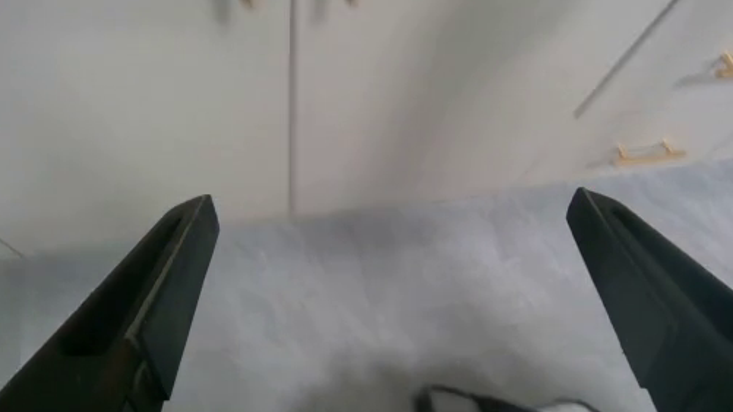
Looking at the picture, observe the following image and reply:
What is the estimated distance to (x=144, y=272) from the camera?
10.1 cm

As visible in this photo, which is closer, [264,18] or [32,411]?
[32,411]

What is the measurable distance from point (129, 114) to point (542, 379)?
2.437 ft

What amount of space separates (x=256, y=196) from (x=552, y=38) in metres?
0.38

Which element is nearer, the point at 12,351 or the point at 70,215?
the point at 70,215

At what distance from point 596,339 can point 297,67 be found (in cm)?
73.8

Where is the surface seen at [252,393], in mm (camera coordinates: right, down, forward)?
(-175, 288, 712)

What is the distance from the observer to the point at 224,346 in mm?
729

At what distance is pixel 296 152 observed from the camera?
535 mm

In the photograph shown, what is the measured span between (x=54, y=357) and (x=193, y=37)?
32.8 cm

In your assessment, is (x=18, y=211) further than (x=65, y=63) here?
Yes

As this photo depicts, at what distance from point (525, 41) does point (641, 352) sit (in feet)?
1.36

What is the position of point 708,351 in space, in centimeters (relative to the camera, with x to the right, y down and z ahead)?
(6.1, 2.6, 8.4)

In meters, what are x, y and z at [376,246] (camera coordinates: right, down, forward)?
(0.017, 0.070, 0.831)

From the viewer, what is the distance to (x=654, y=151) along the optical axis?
2.618 ft

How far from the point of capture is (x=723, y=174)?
1.08 meters

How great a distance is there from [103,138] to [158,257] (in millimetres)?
392

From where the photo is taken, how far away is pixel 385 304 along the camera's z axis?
799mm

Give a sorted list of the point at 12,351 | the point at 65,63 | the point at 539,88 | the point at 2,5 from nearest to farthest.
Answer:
1. the point at 2,5
2. the point at 65,63
3. the point at 539,88
4. the point at 12,351

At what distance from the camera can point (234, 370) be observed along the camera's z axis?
72.0 cm

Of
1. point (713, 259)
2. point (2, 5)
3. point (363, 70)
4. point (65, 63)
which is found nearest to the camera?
point (2, 5)

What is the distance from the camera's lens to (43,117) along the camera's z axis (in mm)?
396

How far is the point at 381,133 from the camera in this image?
541 millimetres
